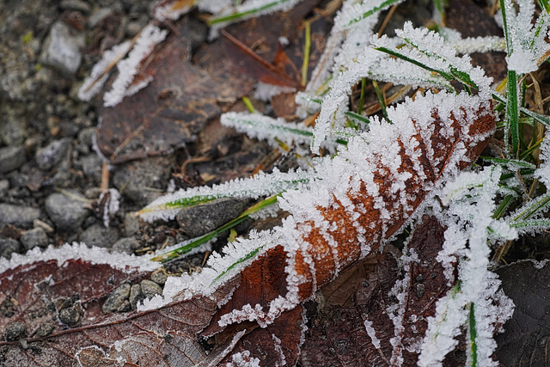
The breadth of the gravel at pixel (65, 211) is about 0.010 m.
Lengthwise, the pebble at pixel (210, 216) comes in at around 0.019 m.
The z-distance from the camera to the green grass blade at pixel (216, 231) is 0.192 m.
